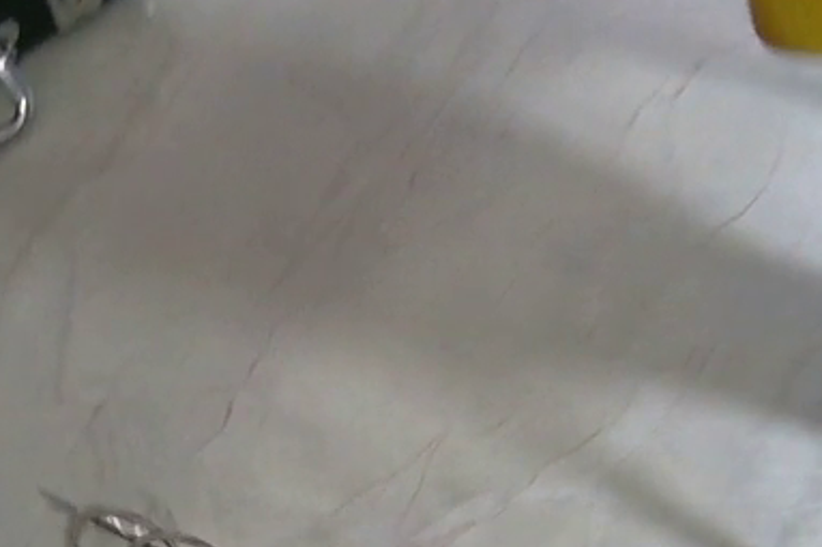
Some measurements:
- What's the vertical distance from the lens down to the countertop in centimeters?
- The camera is at 33.0cm.
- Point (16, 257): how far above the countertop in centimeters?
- Its height is 0.0cm.
